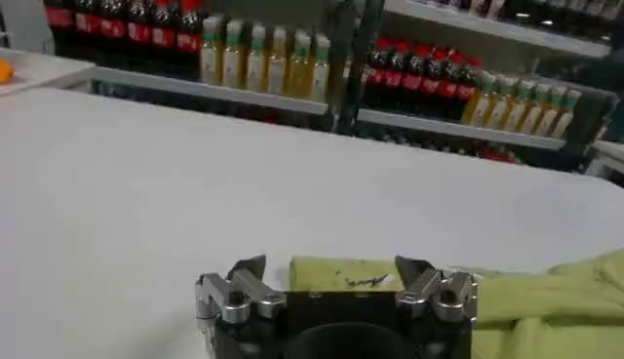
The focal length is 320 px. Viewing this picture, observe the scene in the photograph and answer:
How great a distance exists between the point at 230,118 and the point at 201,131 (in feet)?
0.287

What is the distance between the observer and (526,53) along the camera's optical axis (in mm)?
1433

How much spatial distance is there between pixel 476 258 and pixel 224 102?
43.48 inches

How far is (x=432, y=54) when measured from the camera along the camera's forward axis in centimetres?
111.5

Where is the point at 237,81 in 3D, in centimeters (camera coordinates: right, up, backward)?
(-24.6, 33.2, -104.5)

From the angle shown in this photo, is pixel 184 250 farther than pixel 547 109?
No

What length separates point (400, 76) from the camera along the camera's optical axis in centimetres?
110.4

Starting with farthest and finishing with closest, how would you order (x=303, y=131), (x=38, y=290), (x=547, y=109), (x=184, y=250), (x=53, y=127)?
(x=547, y=109) > (x=303, y=131) > (x=53, y=127) > (x=184, y=250) > (x=38, y=290)

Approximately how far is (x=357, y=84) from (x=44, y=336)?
0.943m

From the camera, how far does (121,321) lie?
0.212 m

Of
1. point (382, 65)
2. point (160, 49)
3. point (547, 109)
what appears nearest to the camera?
point (160, 49)

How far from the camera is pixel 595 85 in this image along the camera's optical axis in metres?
1.201

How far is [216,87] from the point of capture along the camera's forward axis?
102.7cm

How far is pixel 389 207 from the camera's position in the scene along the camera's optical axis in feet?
1.383

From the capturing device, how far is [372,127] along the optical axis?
135.8 centimetres

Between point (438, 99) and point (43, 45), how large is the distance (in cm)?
128.5

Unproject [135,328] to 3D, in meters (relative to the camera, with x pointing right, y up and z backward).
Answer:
(-0.117, -0.095, -0.210)

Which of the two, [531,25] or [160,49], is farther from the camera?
[531,25]

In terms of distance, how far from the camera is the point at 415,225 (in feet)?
1.294

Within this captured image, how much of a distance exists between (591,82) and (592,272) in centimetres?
122.6

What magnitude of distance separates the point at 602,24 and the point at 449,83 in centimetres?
57.9

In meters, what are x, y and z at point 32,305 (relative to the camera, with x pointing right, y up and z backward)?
(-0.184, -0.080, -0.210)

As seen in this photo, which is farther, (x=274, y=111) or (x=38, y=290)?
(x=274, y=111)
